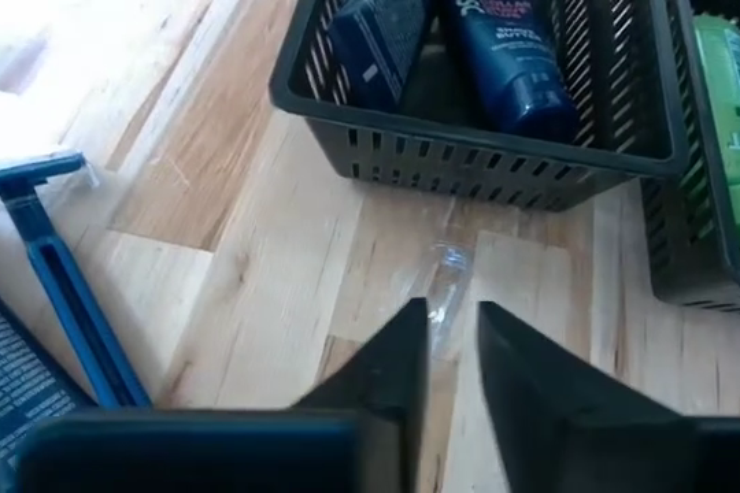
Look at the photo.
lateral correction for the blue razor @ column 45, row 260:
4.9 inches to the left
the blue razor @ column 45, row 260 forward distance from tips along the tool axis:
1.2 inches
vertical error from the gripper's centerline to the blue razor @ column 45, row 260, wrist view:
0.2 inches up
